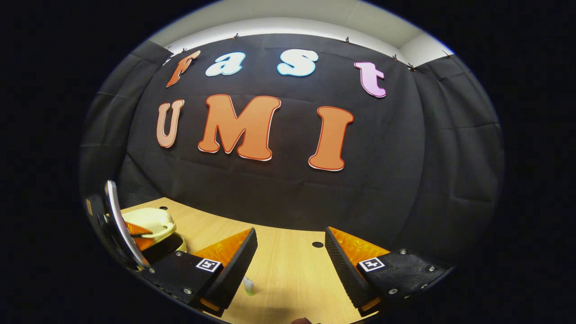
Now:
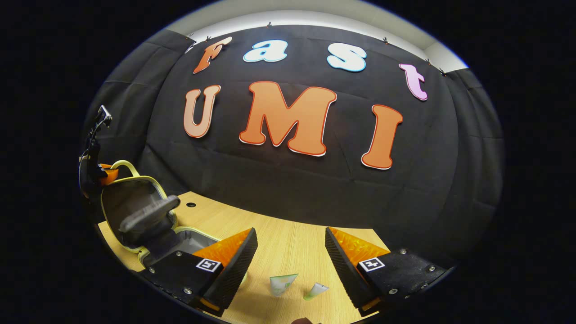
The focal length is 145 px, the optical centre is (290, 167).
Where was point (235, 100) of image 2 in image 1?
[195, 112]
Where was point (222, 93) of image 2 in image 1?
[185, 107]
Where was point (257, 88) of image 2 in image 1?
[212, 101]
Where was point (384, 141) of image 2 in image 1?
[332, 142]
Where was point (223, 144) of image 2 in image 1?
[187, 153]
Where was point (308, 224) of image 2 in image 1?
[266, 226]
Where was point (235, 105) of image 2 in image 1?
[196, 117]
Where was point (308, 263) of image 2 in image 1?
[259, 262]
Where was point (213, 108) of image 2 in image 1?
[178, 120]
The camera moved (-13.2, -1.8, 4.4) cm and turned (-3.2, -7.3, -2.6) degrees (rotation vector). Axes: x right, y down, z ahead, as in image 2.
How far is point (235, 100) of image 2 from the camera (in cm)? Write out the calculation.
Match in image 1: (195, 112)
Lens distortion: too large to triangulate
Depth: about 54.6 cm
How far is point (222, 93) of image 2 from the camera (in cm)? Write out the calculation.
Match in image 1: (185, 107)
Lens distortion: too large to triangulate
Depth: about 54.7 cm
